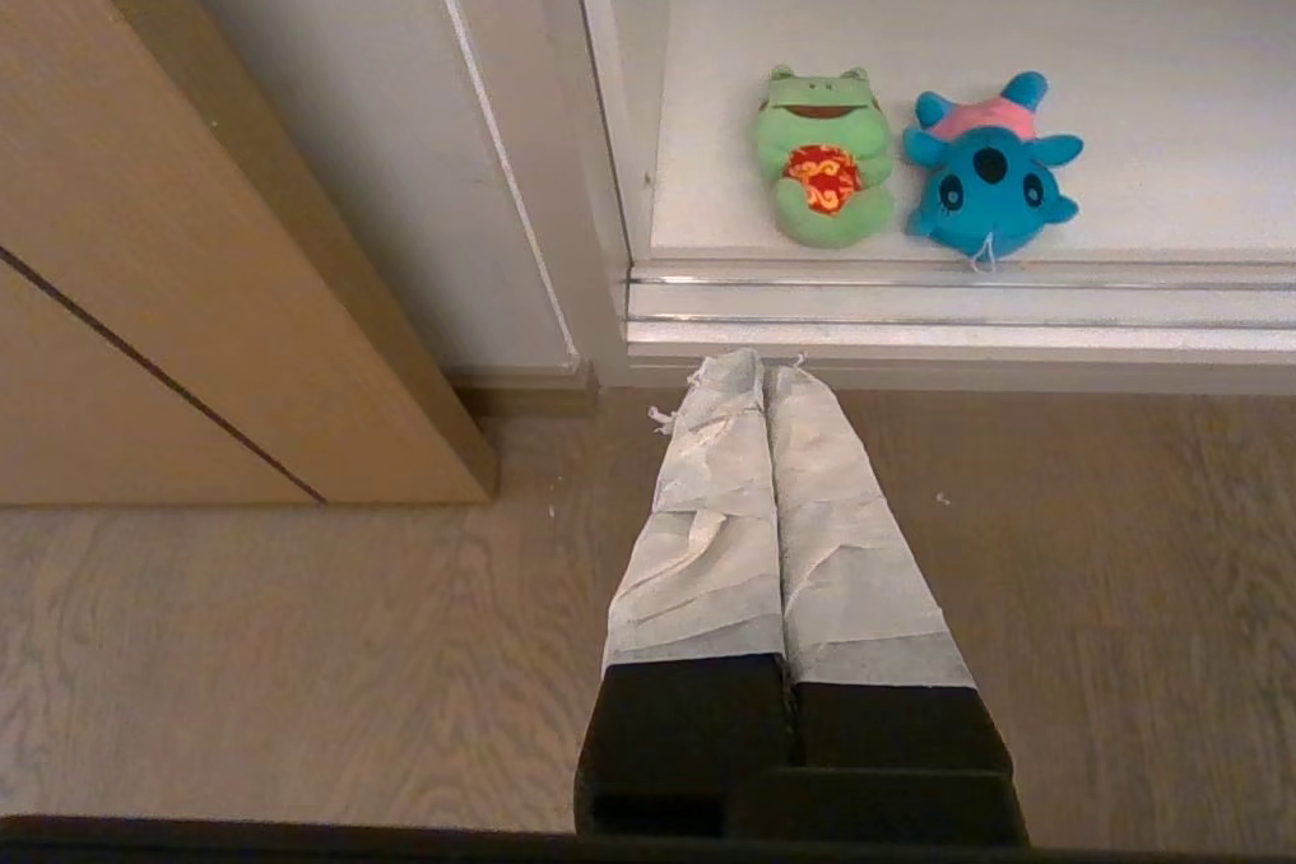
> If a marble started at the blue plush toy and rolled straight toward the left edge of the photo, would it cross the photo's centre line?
yes
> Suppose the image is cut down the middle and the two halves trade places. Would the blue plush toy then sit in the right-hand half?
no
